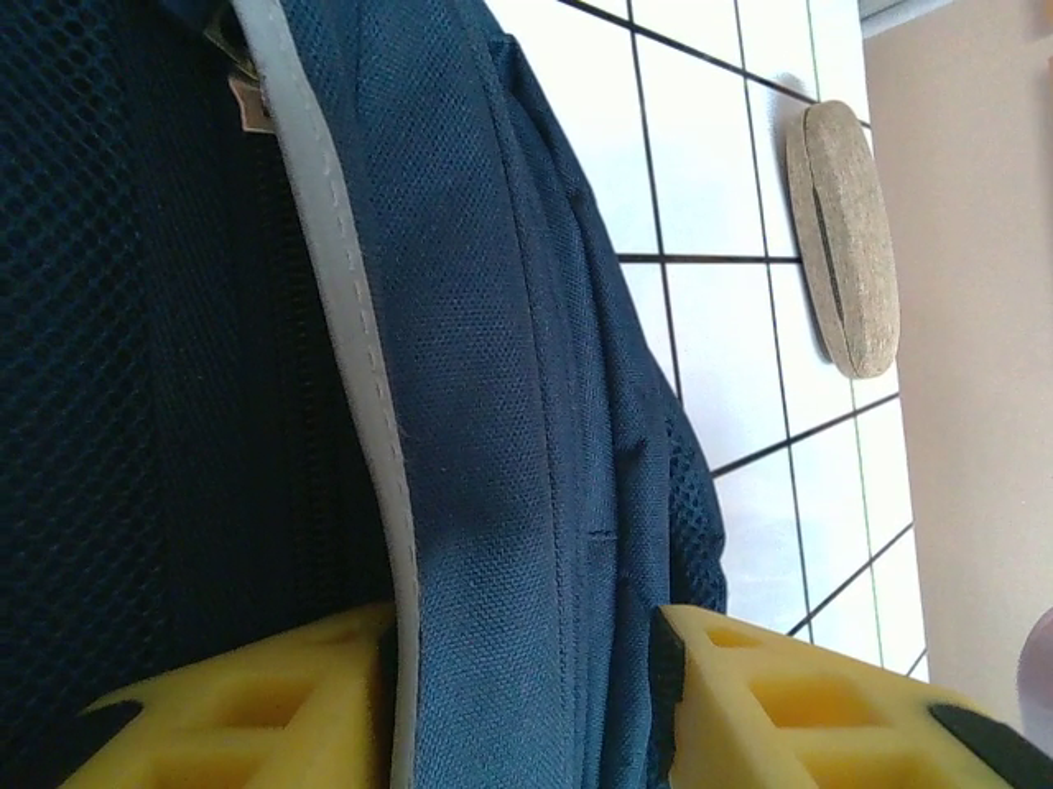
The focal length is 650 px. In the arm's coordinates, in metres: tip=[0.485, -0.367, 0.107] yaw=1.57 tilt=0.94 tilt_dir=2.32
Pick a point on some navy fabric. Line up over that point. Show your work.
Navy fabric: at (547, 447)
Where the gripper would land: (533, 635)
Gap right in the picture ≈ -0.005 m (measured parallel to the ground, though from here the point appears right of the landing spot)
Gap up in the picture ≈ 0.026 m
Picture right, in the arm's axes = (cos(yaw), sin(yaw)) = (cos(1.57), sin(1.57)) = (0.001, 1.000)
Picture up, in the arm's axes = (-sin(yaw), cos(yaw)) = (-1.000, 0.001)
Move = gap right × picture right + gap up × picture up = -0.005 × (0.001, 1.000) + 0.026 × (-1.000, 0.001) = (-0.026, -0.005) m
Goal = tip + move = (0.485, -0.367) + (-0.026, -0.005) = (0.459, -0.372) m
Distance to move = √((-0.026)² + (-0.005)²) = 0.026 m
Lined up to begin with (within 0.02 m)? 0.026 ≥ 0.02, so no
